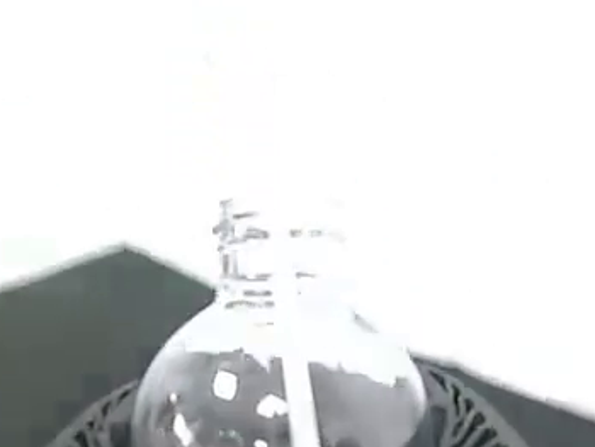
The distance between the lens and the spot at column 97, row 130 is 58.9cm.
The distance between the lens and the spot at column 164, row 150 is 55.8cm.
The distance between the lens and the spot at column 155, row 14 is 52.9cm.
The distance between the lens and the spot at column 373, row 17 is 44.5cm.
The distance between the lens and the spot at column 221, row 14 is 49.9cm.
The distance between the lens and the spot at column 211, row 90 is 52.0cm.
